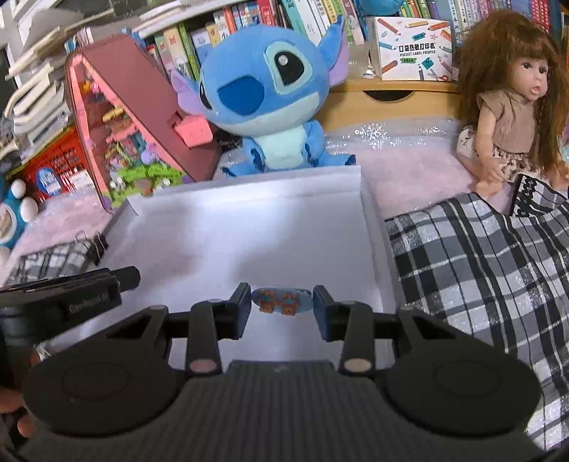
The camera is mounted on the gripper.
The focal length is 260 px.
1. How much distance separates the camera from the spot at (x=282, y=302)? Tell me briefly.
I'd estimate 134 mm.
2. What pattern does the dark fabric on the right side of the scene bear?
The dark fabric bears a plaid pattern of pale lines.
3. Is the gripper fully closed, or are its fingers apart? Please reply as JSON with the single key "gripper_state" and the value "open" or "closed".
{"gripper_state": "open"}
4. How far is it from the spot at (x=282, y=302) over to the spot at (x=464, y=152)? Tell me briefly.
303 mm
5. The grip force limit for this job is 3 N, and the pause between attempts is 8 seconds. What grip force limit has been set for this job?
3 N
6. Which is closest to the camera between the spot at (x=453, y=303) and the spot at (x=402, y=68)? Tell me briefly.
The spot at (x=453, y=303) is nearer.
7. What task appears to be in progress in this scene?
The gripper appears to be picking up or placing a small object at the white tray.
